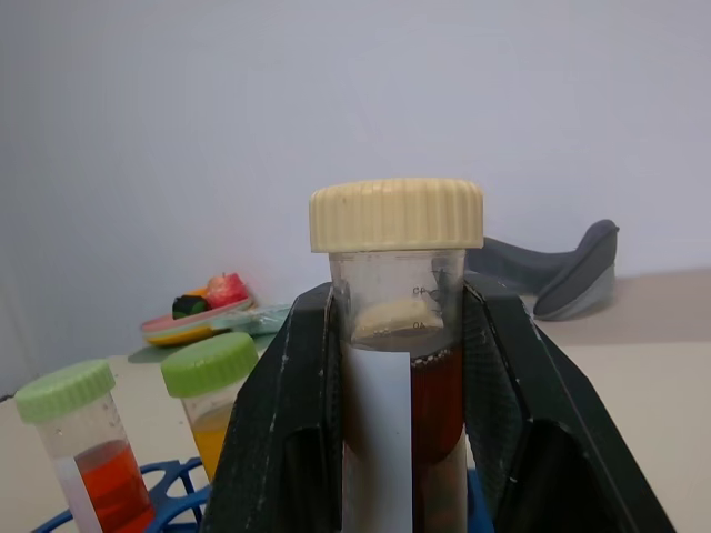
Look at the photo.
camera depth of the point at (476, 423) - 8cm
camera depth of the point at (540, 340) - 7cm
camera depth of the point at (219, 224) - 79cm
